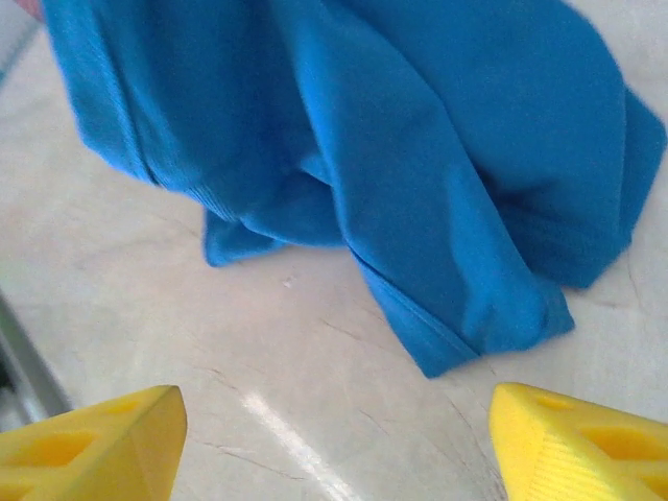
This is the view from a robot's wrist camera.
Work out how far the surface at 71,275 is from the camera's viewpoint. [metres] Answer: 0.334 m.
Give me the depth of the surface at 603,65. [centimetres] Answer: 17.1 cm.
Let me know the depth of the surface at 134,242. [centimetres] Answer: 31.4 cm.
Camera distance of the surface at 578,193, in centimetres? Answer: 17.0 cm.
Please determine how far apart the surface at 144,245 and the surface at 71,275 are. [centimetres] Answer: 8.1 cm.
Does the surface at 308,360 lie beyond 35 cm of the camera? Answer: No.
